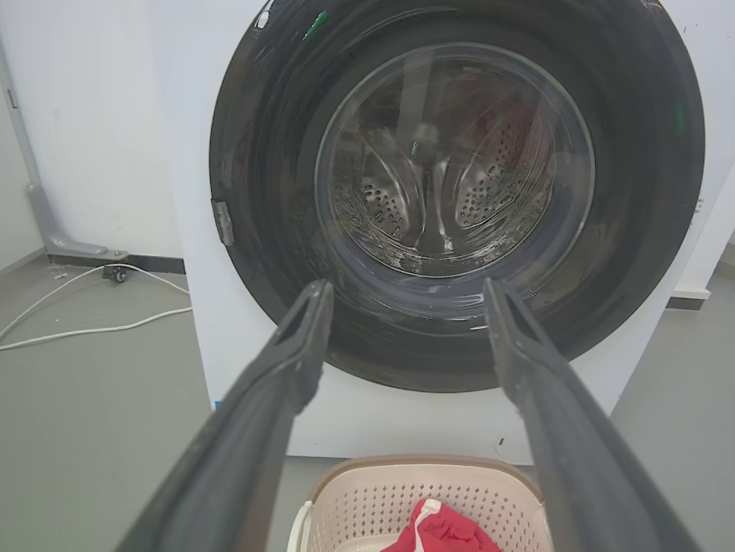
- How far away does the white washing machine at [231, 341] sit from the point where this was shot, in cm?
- 53.6 cm
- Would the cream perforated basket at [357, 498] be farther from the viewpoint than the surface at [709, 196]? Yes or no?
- yes
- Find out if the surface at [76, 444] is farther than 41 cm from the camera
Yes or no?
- yes
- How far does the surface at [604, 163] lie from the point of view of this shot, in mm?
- 363 mm
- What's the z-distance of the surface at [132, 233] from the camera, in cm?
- 113.7 cm
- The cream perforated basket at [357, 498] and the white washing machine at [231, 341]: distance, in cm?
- 27.0 cm
